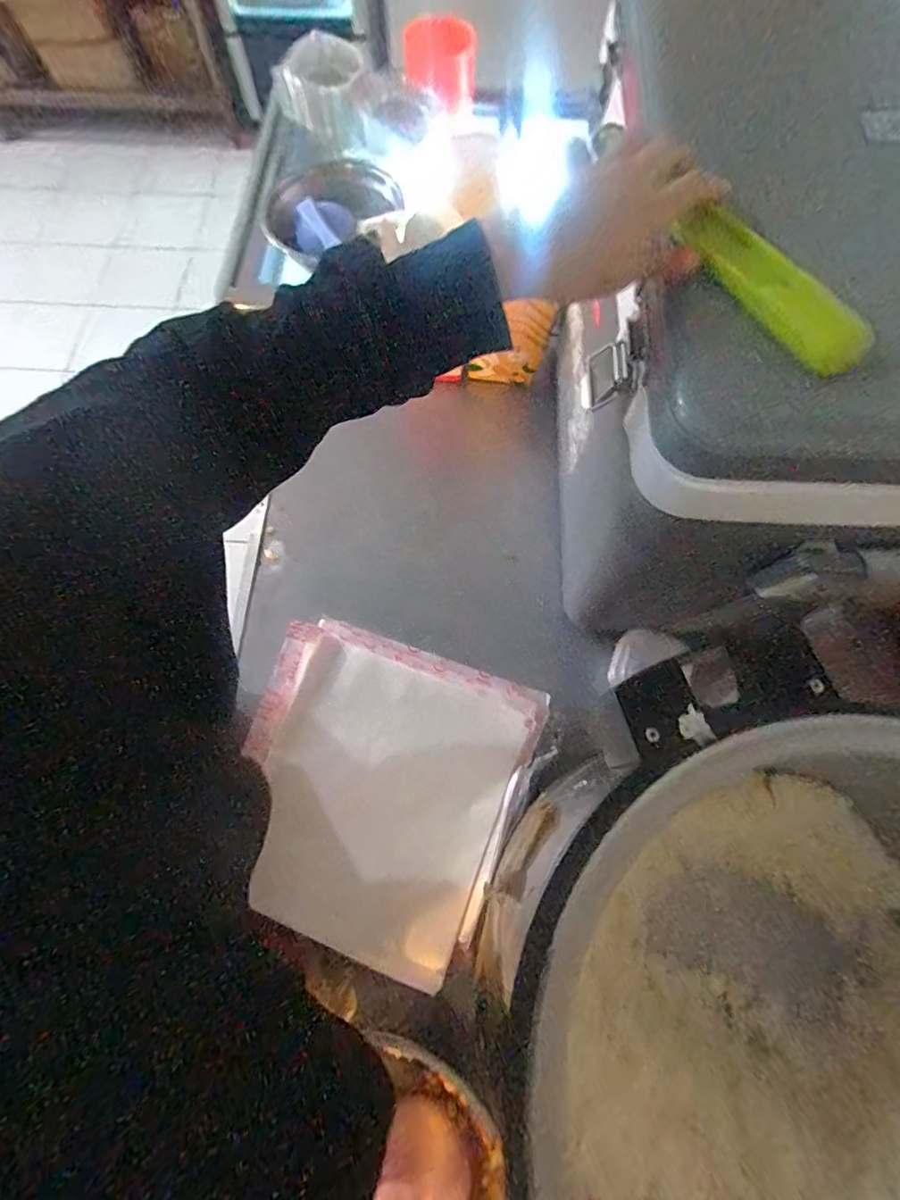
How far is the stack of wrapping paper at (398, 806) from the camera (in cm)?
56.1
